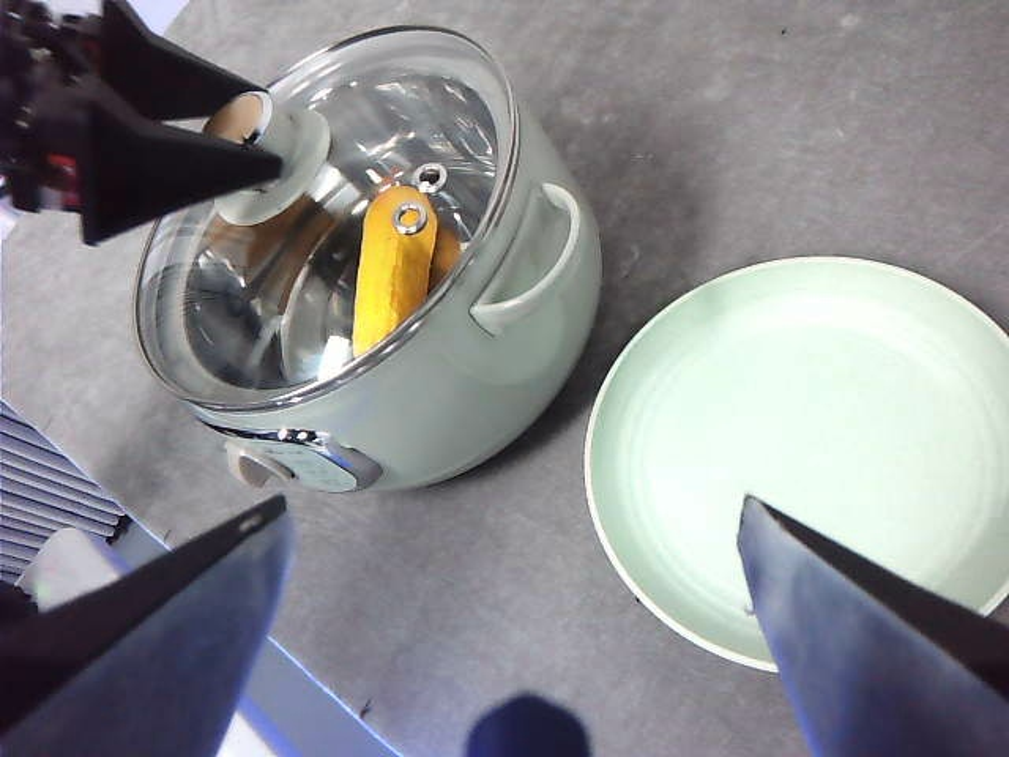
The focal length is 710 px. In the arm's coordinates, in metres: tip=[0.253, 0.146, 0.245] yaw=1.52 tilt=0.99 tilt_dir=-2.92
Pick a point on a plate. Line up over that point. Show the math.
Plate: pixel (828, 387)
Going straight down, the gripper lands at: (712, 702)
Error right in the image ≈ 0.079 m
Error up in the image ≈ 0.136 m
Image right, in the arm's axes = (cos(yaw), sin(yaw)) = (cos(1.52), sin(1.52)) = (0.051, 0.999)
Image up, in the arm's axes = (-sin(yaw), cos(yaw)) = (-0.999, 0.051)
Move = error right * image right + error up * image up = 0.079 * (0.051, 0.999) + 0.136 * (-0.999, 0.051) = (-0.132, 0.086) m
New position = tip + move = (0.253, 0.146) + (-0.132, 0.086) = (0.121, 0.232) m
Distance to move = sqrt((-0.132)^2 + 0.086^2) = 0.158 m
Lined up before the move (within 0.02 m)? 0.158 >= 0.02, so no
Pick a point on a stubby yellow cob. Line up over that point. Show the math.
Stubby yellow cob: pixel (394, 268)
Going straight down, the gripper lands at: (712, 702)
Error right in the image ≈ -0.131 m
Error up in the image ≈ 0.219 m
Image right, in the arm's axes = (cos(yaw), sin(yaw)) = (cos(1.52), sin(1.52)) = (0.051, 0.999)
Image up, in the arm's axes = (-sin(yaw), cos(yaw)) = (-0.999, 0.051)
Move = error right * image right + error up * image up = -0.131 * (0.051, 0.999) + 0.219 * (-0.999, 0.051) = (-0.225, -0.120) m
New position = tip + move = (0.253, 0.146) + (-0.225, -0.120) = (0.028, 0.026) m
Distance to move = sqrt((-0.225)^2 + (-0.120)^2) = 0.255 m
Lined up before the move (within 0.02 m)? 0.255 >= 0.02, so no
